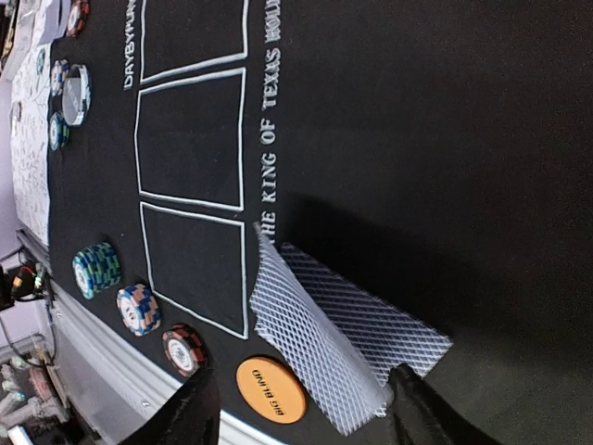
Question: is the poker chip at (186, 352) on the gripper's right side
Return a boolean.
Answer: False

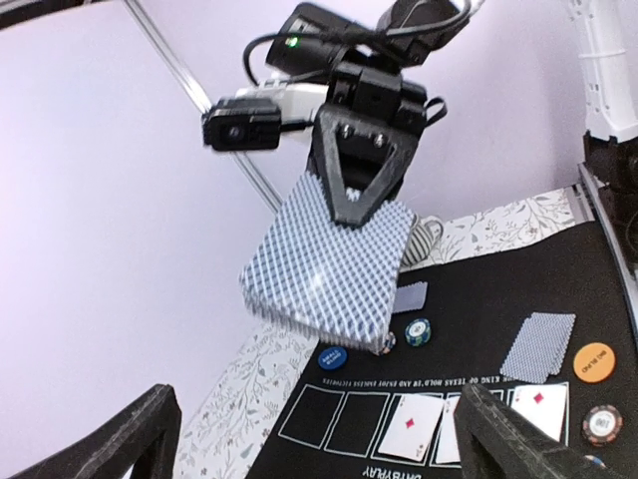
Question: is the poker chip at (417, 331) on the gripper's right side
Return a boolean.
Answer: True

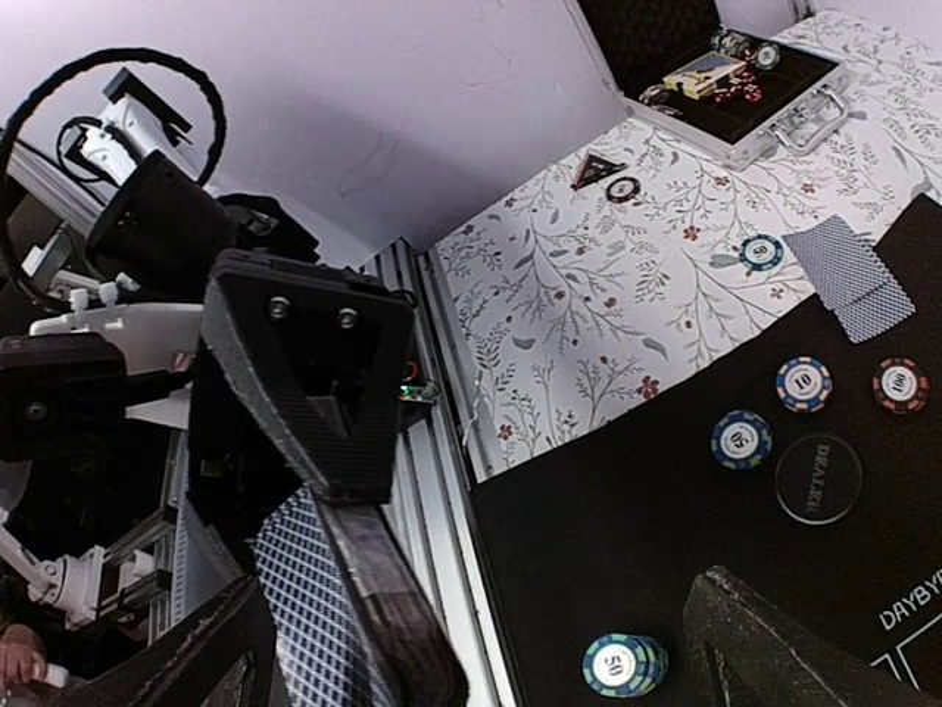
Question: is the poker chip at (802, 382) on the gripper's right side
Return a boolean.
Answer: True

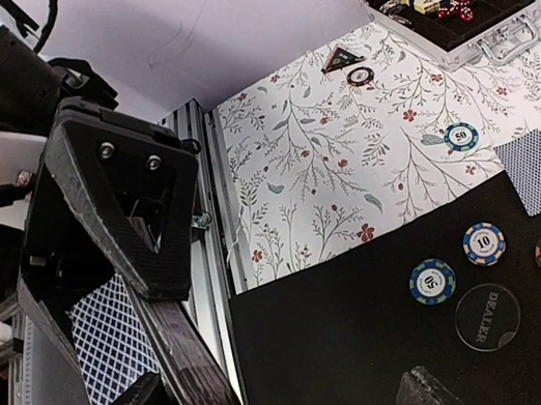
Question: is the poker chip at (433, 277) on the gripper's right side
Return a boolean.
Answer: True

